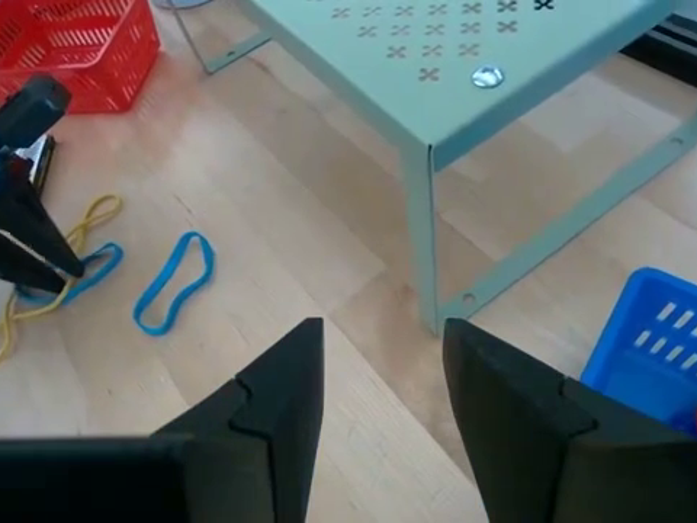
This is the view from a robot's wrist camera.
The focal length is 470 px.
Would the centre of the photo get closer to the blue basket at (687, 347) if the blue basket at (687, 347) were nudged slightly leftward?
Yes
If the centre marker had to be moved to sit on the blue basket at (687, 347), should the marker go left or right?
Right
